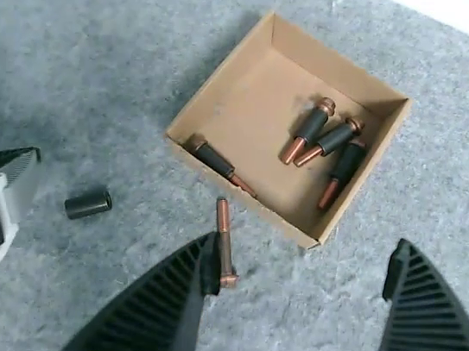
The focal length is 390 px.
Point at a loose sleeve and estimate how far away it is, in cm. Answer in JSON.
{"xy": [88, 204], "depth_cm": 33.3}
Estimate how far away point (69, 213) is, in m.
0.330
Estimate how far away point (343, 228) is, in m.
0.358
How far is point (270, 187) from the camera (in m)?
0.365
